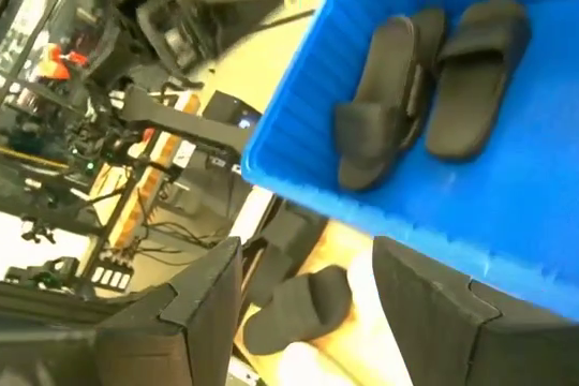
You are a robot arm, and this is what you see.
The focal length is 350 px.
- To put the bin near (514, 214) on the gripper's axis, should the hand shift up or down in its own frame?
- down
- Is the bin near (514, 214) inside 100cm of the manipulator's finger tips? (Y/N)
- Y
